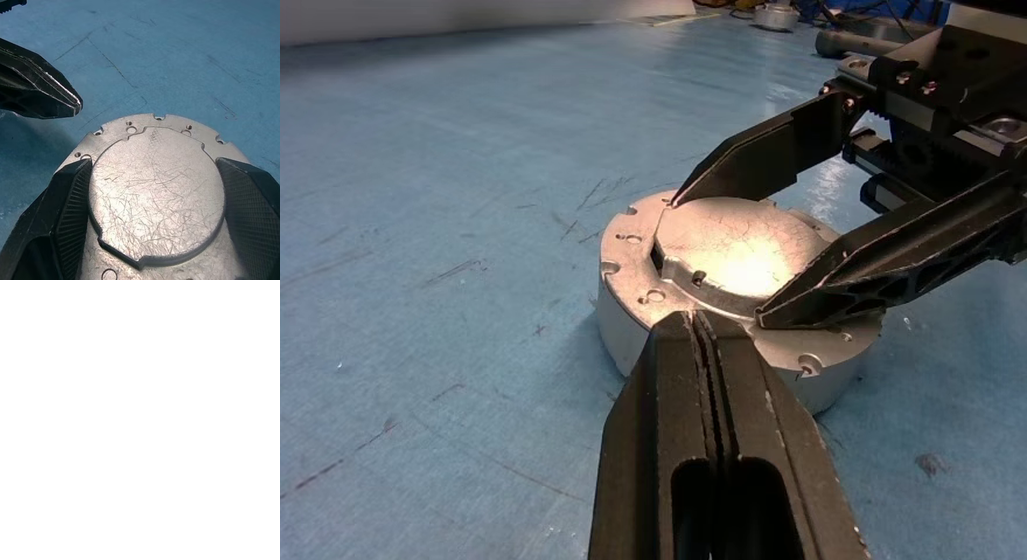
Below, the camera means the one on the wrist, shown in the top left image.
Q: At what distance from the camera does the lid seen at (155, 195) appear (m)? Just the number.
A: 0.090
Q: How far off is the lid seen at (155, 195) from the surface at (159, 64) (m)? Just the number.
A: 0.150
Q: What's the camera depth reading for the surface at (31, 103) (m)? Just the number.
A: 0.107
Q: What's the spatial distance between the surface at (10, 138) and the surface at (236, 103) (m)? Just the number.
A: 0.172
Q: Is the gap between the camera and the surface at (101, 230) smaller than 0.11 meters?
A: Yes
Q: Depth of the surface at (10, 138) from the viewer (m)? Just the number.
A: 0.152
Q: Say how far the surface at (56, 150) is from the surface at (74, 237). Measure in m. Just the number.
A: 0.086
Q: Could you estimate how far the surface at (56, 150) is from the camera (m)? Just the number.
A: 0.149
